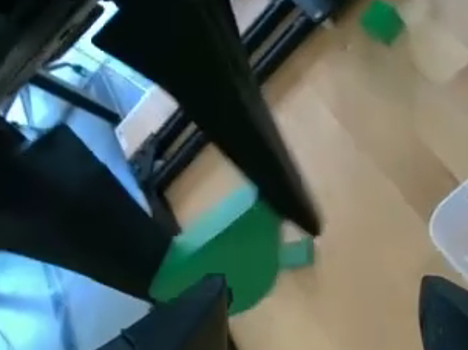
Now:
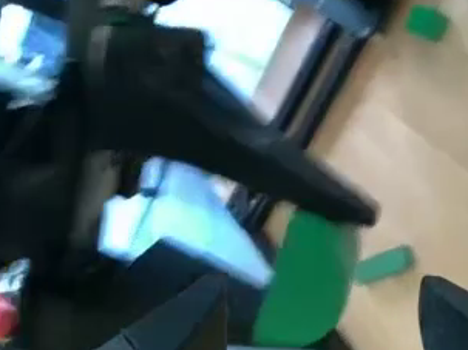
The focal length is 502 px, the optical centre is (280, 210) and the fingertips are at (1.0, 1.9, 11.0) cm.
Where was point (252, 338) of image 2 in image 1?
[149, 291]
